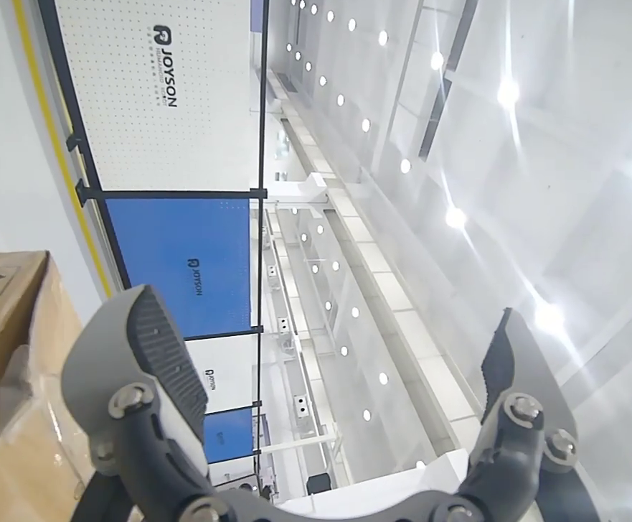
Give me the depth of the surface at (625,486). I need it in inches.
195.8 inches
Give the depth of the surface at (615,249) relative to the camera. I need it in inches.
220.6 inches
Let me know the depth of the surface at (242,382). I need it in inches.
147.0 inches
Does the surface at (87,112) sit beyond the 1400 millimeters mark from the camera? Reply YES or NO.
YES
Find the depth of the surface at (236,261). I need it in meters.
2.783 meters
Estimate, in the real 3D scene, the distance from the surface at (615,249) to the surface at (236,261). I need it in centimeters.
652.5 centimeters
